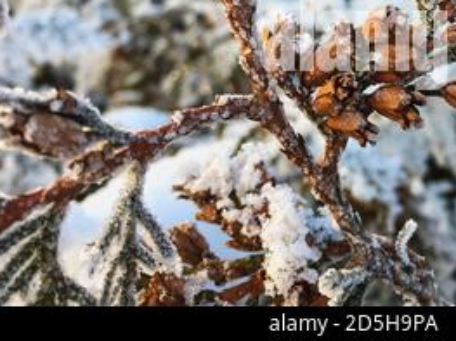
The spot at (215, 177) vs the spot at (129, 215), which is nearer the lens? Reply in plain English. The spot at (129, 215), it seems.
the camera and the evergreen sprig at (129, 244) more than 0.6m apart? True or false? false
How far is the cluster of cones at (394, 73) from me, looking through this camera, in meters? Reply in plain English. 0.280m or so.
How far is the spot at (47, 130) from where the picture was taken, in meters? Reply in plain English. 0.244m, roughly.
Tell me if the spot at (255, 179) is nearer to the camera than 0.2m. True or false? false
